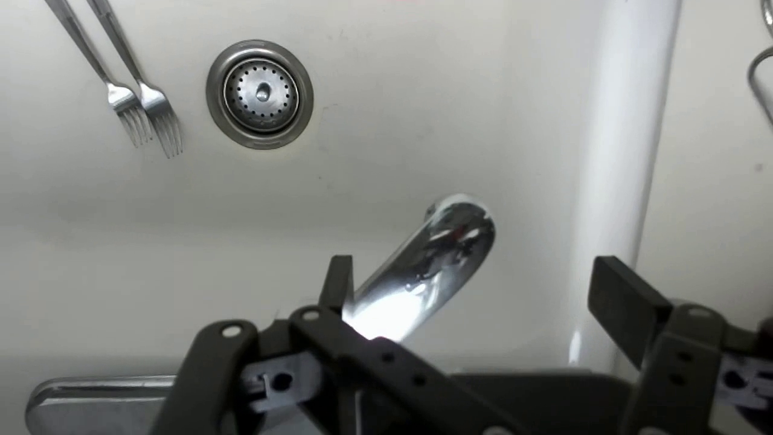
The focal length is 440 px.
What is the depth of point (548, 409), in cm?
8.6
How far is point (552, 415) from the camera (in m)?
0.08
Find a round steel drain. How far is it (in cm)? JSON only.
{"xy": [258, 83], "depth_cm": 48.1}
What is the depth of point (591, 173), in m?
0.32
